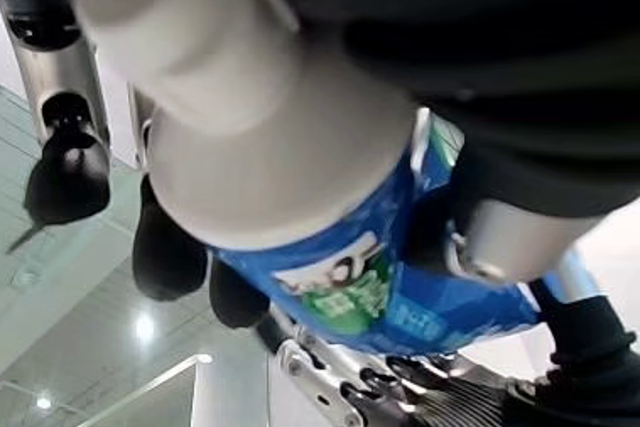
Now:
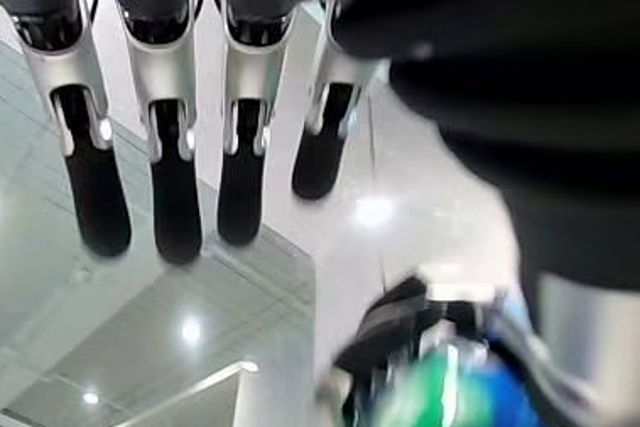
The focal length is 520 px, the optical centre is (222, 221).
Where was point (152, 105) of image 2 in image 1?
moved
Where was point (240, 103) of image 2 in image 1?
moved
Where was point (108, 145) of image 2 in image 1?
moved
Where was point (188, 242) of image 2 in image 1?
moved
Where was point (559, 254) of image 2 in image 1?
moved
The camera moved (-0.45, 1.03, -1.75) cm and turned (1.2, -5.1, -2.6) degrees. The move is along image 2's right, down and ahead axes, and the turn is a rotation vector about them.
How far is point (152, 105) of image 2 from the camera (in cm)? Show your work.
Match in image 1: it moved, so can't triangulate
Depth ≈ 14.3 cm
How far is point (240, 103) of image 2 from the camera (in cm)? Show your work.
Match in image 1: it moved, so can't triangulate
Depth ≈ 16.0 cm
